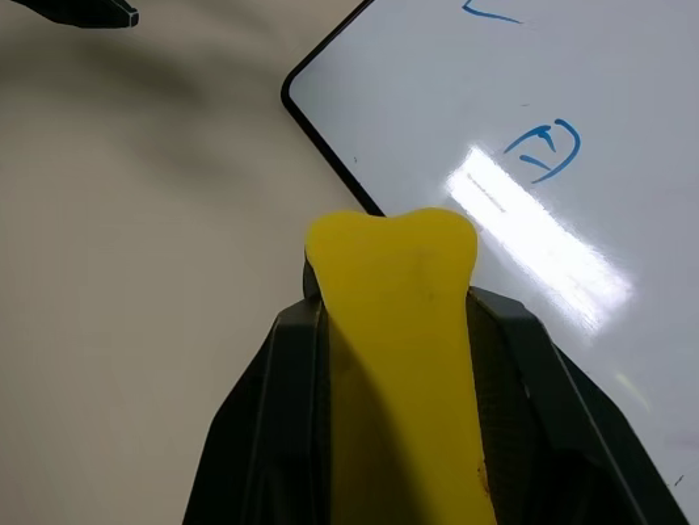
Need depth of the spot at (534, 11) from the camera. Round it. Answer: ~20 centimetres.
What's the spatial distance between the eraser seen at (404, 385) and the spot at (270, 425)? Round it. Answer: ~3 centimetres.
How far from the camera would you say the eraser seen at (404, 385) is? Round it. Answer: ~8 centimetres.
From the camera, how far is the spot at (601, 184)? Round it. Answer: ~17 centimetres.
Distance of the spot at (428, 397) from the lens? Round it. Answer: ~8 centimetres.
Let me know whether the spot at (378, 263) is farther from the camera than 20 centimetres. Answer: No.
